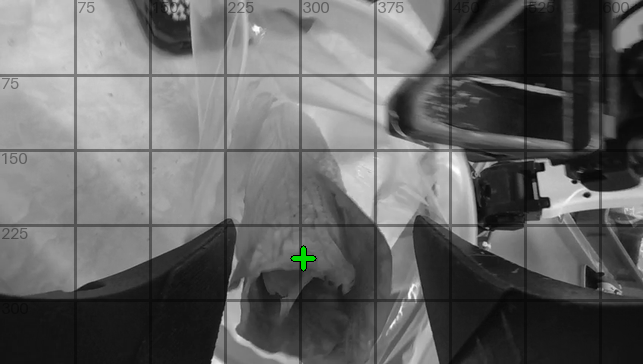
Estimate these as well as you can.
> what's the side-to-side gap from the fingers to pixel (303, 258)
left by 1.0 centimeters
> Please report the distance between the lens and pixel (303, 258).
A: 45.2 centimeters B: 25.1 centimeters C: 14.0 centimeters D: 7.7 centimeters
C
